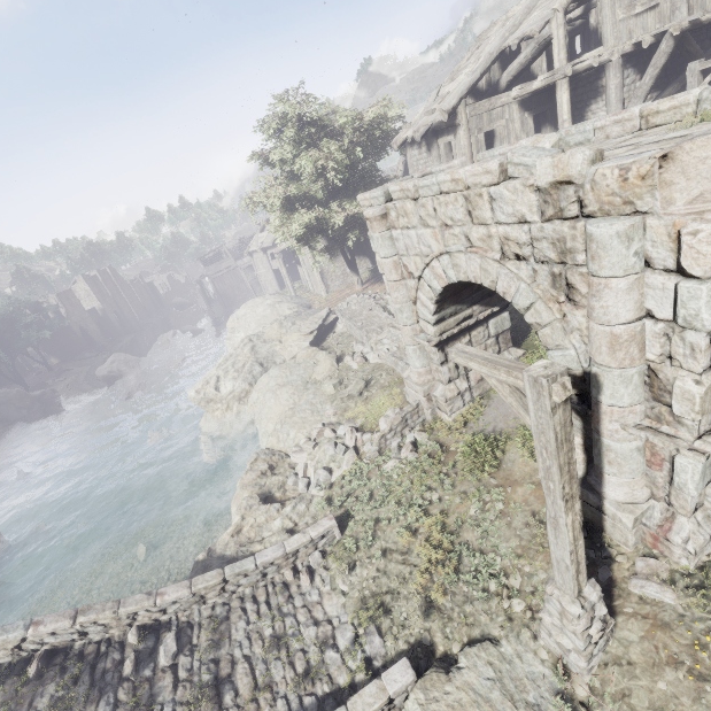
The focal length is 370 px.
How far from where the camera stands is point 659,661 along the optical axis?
4897mm

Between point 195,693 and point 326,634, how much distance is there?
2543 millimetres

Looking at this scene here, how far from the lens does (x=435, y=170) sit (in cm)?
988

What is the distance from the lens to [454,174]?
243 inches

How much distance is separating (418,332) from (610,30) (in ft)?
43.2

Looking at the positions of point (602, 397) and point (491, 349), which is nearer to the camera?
point (602, 397)

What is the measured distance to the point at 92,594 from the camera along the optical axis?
42.9 ft

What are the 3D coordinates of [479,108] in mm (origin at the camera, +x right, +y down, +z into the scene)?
(4981, -9907, 14688)

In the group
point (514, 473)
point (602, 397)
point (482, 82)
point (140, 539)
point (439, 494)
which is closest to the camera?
point (602, 397)

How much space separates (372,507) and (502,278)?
645cm

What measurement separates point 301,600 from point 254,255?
43906mm

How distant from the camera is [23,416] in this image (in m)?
37.4

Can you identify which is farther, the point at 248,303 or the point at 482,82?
the point at 248,303

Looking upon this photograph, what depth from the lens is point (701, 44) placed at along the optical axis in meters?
13.8

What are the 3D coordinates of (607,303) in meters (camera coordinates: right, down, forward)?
(3.14, -0.65, 4.56)

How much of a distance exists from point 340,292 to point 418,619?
27.4 meters

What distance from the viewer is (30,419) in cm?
3725

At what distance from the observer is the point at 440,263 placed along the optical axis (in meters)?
7.69

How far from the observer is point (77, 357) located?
59.5 meters

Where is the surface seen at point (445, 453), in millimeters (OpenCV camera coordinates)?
(2352, 2552, 9618)

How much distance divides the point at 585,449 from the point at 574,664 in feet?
10.4

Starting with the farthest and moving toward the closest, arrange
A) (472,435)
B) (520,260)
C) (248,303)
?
(248,303) → (472,435) → (520,260)
